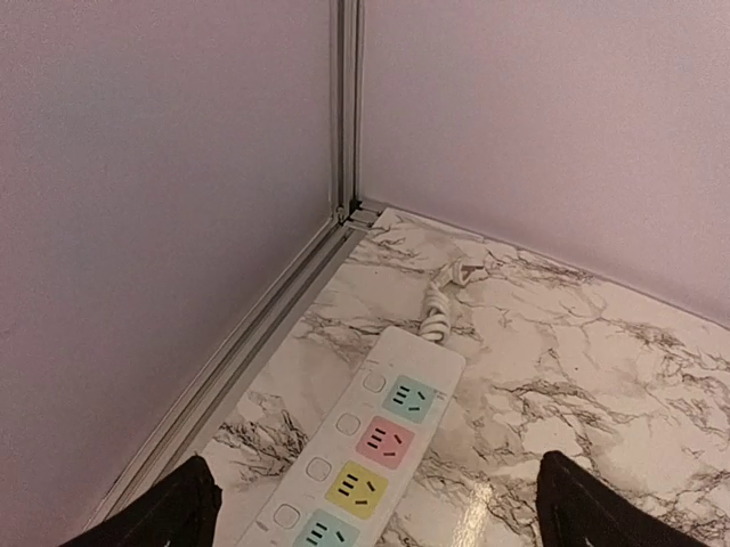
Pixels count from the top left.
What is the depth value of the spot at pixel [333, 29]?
38.4 cm
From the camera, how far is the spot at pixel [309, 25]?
34.9 cm
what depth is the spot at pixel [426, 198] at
51.7 cm
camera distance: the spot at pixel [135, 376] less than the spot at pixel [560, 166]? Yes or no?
yes
